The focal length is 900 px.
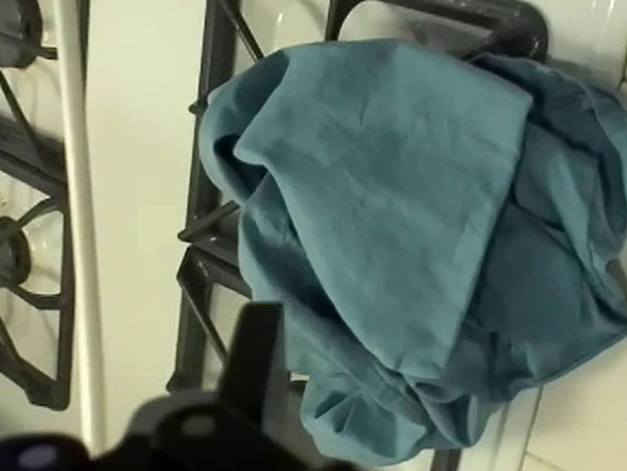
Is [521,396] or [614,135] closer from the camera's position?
[614,135]

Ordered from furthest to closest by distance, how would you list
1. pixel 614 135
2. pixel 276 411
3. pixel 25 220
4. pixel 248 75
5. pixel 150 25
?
pixel 25 220 > pixel 150 25 > pixel 248 75 > pixel 614 135 > pixel 276 411

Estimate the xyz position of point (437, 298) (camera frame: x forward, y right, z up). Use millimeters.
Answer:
(478, 66, -34)

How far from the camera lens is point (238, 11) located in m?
0.65

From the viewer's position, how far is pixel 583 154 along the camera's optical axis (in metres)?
0.48

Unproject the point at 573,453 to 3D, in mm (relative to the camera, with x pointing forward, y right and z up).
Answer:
(539, 157, -131)

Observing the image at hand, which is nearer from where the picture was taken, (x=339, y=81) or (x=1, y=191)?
(x=339, y=81)

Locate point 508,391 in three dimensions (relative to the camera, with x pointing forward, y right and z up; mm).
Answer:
(514, 112, -89)

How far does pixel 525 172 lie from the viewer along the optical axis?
496 mm

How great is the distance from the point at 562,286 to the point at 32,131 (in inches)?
21.08

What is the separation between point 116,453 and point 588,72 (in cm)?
41.7

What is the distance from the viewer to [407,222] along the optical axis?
19.04 inches

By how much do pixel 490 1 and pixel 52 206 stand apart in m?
0.47

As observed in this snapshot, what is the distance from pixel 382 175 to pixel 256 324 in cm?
34.7

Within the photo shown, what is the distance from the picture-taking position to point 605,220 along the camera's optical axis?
48.2cm

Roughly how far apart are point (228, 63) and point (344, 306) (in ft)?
0.86

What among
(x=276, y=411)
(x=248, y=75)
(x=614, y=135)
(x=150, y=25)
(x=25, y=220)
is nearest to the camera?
(x=276, y=411)

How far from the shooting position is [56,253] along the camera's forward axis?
2.755ft

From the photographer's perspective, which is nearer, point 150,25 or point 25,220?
point 150,25

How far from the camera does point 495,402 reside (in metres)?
0.56

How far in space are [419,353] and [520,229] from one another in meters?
0.09

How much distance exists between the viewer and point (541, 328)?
49.7 centimetres

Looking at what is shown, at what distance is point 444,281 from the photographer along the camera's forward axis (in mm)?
478
